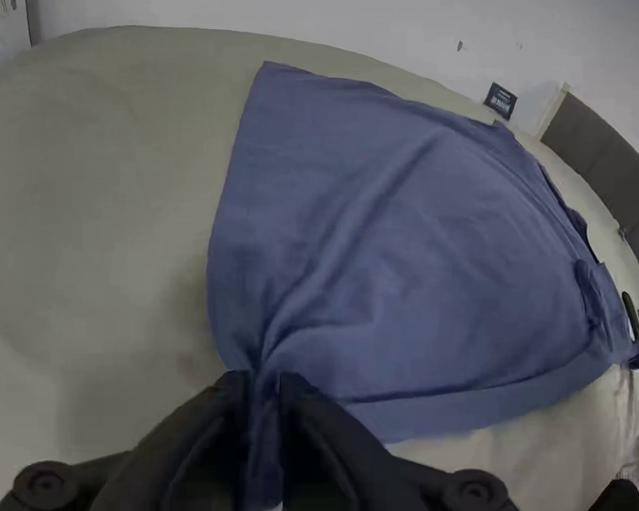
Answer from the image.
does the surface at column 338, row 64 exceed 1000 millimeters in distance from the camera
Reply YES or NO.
NO
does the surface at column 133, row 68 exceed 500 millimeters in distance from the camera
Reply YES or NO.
NO
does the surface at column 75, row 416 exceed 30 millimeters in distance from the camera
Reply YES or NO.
YES
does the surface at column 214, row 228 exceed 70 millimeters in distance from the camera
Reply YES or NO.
YES
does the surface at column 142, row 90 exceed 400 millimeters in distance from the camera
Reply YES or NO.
NO
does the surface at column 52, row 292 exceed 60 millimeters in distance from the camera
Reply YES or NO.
YES
